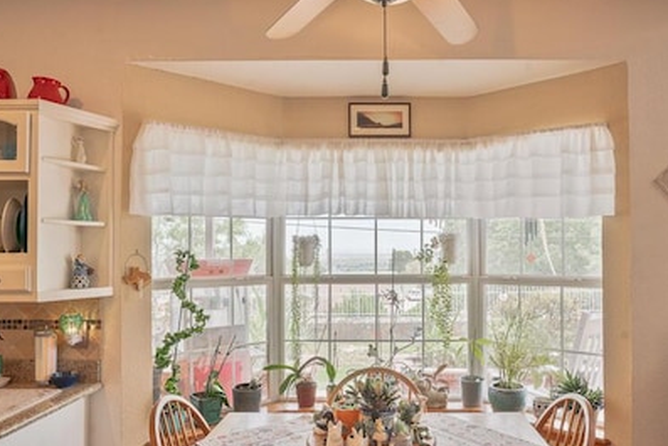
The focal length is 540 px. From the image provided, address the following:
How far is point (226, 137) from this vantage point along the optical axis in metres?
2.99

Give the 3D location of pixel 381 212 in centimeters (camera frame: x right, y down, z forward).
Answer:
(28, -6, 310)

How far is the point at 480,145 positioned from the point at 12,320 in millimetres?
2534

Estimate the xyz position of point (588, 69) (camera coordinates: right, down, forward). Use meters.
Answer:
(1.28, -0.77, 2.63)

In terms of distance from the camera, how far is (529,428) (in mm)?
2156

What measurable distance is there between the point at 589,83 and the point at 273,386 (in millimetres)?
2428

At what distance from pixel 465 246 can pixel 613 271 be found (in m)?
0.92

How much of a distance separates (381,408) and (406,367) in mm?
1331

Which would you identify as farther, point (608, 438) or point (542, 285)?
point (542, 285)

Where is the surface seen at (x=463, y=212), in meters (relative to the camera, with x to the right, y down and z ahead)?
(0.75, -0.06, 3.04)

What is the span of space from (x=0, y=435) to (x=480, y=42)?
8.22ft

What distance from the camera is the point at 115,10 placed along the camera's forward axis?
2.70 m

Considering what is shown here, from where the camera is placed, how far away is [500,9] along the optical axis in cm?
255

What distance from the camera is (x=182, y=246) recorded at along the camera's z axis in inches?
118

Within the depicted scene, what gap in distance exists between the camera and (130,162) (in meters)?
2.70

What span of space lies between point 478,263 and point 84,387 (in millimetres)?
2181

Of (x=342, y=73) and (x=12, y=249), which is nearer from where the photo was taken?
(x=12, y=249)

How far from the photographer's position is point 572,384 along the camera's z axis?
2.69m

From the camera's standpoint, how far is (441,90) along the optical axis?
3.04 m

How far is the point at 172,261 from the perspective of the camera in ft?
9.64
